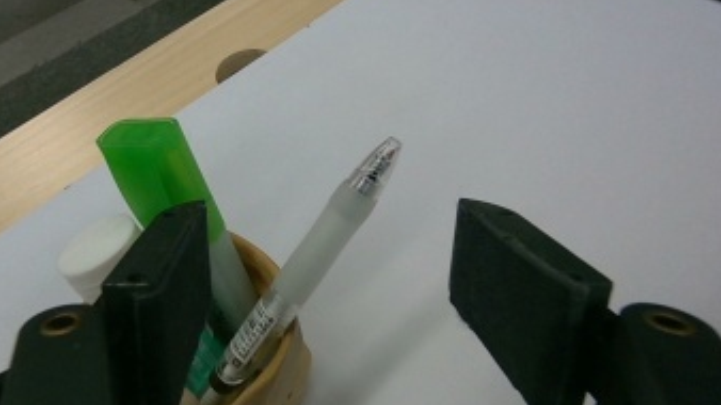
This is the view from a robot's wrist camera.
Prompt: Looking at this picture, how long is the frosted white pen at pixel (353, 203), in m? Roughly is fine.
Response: 0.09 m

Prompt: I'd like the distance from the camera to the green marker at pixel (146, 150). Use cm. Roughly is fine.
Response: 12 cm

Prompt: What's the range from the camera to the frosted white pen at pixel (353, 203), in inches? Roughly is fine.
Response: 5 in

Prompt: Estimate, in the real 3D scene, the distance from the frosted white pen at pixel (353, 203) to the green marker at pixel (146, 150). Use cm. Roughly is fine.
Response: 6 cm

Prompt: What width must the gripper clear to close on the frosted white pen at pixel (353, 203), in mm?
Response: 11 mm

